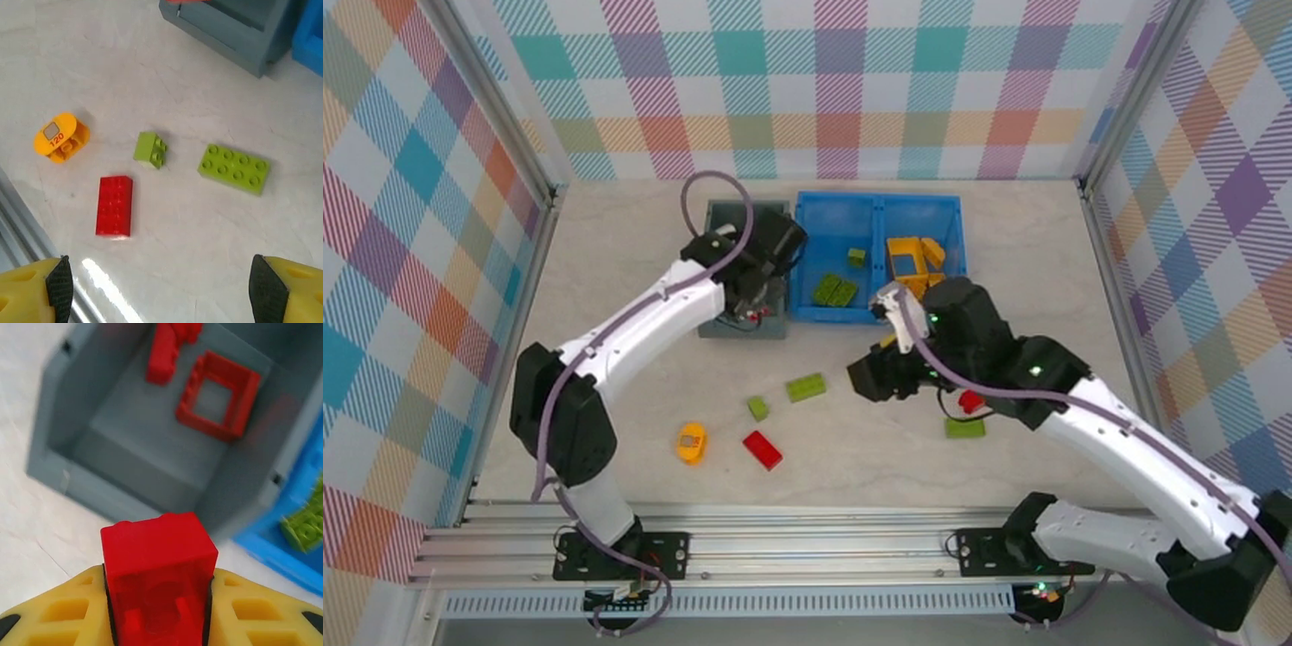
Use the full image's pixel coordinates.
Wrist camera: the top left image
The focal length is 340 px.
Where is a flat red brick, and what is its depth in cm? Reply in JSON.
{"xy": [114, 204], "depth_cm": 35.8}
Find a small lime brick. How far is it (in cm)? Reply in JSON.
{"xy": [150, 149], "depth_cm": 35.2}
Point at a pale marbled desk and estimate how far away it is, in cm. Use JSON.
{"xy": [142, 51], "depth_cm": 44.5}
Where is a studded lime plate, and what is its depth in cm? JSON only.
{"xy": [233, 168], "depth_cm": 32.8}
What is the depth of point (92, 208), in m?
0.387
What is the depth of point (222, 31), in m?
0.348
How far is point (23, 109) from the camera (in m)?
0.481
